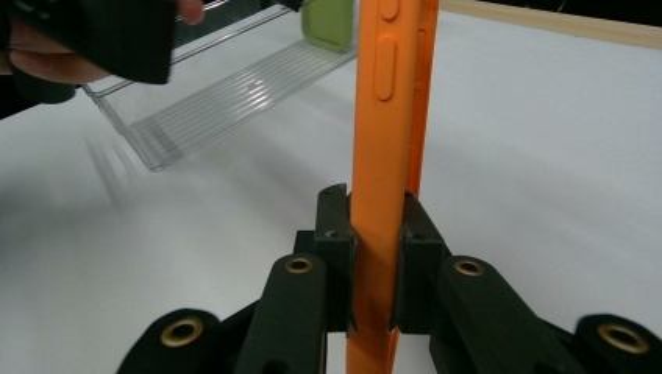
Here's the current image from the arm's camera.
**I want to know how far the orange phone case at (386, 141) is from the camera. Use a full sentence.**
The camera depth at the orange phone case at (386, 141) is 7.0 centimetres.

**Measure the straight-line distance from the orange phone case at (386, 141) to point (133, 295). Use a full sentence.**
Point (133, 295) lies at a distance from the orange phone case at (386, 141) of about 19.6 centimetres.

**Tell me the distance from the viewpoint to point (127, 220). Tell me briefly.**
Point (127, 220) is at a depth of 24.6 centimetres.

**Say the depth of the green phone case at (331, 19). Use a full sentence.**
As far as I can tell, the green phone case at (331, 19) is 35.2 centimetres from the camera.

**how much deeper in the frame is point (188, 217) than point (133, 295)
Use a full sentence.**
Compared with point (133, 295), point (188, 217) is farther from the lens by 3.7 centimetres.

